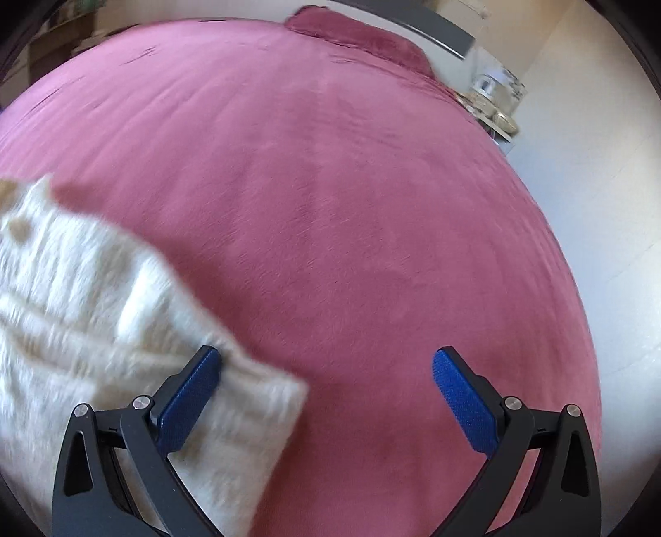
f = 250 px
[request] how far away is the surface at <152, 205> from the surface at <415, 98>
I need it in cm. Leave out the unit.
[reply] 58.7
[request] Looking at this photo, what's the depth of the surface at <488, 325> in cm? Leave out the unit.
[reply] 17.7
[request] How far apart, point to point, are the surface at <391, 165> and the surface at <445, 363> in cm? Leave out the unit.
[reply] 20.8
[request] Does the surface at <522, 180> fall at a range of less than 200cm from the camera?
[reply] yes
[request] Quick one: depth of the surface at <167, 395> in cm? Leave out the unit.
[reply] 6.4
